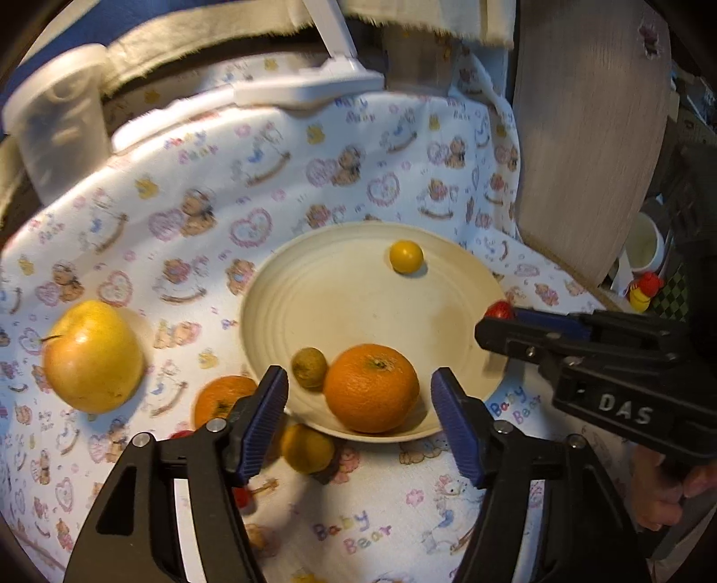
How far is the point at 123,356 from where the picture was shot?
139mm

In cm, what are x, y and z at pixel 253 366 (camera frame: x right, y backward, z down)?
(-6.2, -15.4, 4.0)

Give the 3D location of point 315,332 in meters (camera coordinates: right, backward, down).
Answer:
(-0.030, -0.196, 0.023)

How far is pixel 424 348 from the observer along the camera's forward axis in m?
0.188

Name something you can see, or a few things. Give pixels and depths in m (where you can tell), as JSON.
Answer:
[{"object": "small greenish-brown fruit", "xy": [309, 368], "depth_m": 0.155}, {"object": "small yellow citrus", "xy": [307, 449], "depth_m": 0.124}, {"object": "yellow apple", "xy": [92, 357]}, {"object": "clear plastic cup", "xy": [58, 121]}, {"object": "red strawberry", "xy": [500, 310], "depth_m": 0.141}, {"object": "wooden board", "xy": [587, 135]}]

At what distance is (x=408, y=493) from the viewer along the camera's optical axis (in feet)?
0.408

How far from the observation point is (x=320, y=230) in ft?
0.801

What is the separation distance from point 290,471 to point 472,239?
32.0 centimetres

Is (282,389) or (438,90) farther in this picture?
(438,90)

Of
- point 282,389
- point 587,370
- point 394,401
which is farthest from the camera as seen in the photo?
point 394,401

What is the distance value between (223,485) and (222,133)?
19.6cm

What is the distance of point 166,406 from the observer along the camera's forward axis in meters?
0.154

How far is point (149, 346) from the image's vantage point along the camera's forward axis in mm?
187

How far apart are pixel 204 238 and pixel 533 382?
27.3 cm

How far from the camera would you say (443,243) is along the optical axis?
0.784 feet

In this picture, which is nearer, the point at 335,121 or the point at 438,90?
the point at 335,121

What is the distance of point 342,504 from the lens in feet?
0.396

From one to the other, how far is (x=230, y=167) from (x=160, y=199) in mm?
57
